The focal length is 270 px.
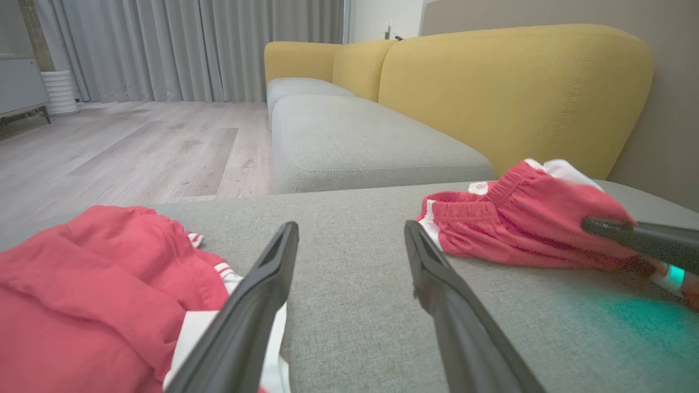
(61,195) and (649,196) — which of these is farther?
(61,195)

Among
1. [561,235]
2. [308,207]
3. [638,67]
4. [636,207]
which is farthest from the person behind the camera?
[638,67]

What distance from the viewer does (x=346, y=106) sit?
1114 millimetres

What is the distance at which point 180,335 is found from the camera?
15.1 cm

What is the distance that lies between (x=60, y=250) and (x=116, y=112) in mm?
3110

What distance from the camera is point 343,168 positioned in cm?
59.0

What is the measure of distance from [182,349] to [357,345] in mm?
103

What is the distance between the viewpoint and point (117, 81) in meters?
2.745

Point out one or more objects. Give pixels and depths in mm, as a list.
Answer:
- garment [518,218]: 243 mm

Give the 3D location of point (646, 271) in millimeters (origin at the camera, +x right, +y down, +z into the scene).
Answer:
(303, 64, 257)

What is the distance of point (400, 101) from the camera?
4.281 ft

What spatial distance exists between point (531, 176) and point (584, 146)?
60.2cm

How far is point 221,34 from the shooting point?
9.344ft

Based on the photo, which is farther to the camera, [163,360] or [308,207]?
[308,207]

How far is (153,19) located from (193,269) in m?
3.659

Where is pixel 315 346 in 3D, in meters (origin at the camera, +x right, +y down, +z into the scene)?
(-0.022, 0.089, 0.172)

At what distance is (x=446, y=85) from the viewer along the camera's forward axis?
971mm

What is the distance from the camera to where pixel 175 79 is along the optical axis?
9.555ft
